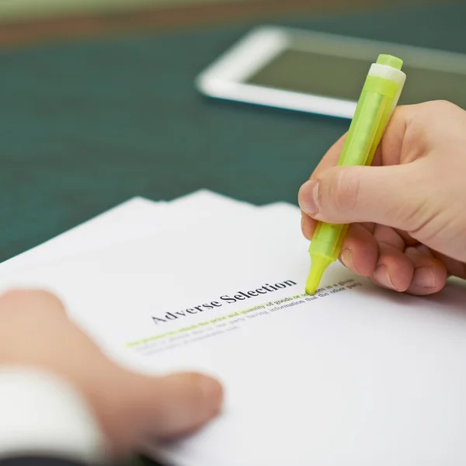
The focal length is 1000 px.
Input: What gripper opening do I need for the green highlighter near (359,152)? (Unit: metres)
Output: 0.014 metres wide.
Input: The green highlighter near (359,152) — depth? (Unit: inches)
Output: It's about 18.1 inches away.
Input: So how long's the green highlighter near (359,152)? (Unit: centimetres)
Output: 11.5 centimetres or so.
